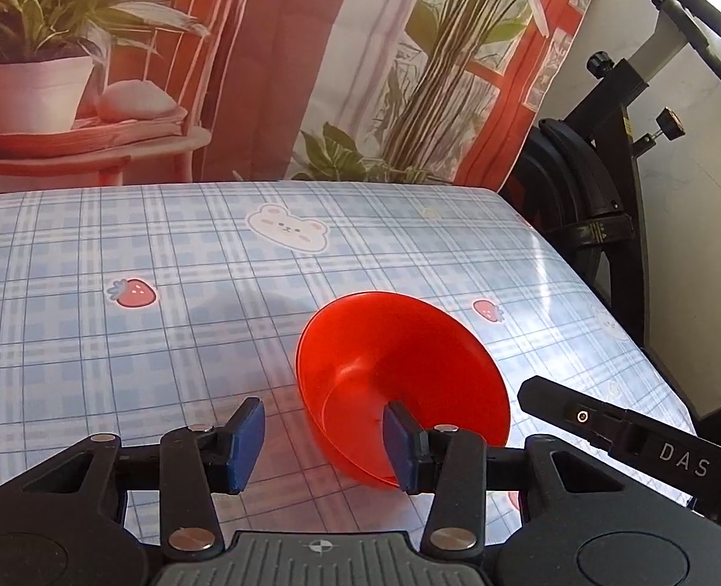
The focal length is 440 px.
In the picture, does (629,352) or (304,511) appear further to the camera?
(629,352)

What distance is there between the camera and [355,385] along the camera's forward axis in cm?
26.2

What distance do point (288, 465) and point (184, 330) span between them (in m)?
0.101

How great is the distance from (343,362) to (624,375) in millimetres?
307

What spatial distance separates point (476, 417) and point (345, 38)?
44.5 centimetres

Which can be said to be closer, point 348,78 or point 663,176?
point 348,78

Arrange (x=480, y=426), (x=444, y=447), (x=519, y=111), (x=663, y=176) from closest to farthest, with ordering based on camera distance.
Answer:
(x=444, y=447) → (x=480, y=426) → (x=519, y=111) → (x=663, y=176)

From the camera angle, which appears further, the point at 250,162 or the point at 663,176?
the point at 663,176

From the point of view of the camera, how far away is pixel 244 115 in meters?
0.498

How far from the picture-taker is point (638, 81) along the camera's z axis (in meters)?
0.599

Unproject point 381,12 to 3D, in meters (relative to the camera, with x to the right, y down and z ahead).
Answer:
(0.032, -0.334, 0.455)

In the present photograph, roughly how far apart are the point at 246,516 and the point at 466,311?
23.7cm

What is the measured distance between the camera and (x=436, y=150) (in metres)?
0.665

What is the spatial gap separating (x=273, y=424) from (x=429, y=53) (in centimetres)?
50.8

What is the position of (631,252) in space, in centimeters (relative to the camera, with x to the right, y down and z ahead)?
(47.5, -7.3, 66.9)

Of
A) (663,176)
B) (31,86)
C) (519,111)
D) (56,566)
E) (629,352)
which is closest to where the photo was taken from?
(56,566)

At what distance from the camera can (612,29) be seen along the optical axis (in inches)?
32.70

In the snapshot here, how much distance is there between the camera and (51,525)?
0.051 meters

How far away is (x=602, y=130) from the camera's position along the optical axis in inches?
26.85

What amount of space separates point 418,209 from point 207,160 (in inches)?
10.71

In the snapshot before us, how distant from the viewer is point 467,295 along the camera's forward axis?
0.373 metres

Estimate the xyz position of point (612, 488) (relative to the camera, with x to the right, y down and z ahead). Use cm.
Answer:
(5.0, 3.7, 7.0)

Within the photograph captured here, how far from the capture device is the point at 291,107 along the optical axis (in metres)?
0.515
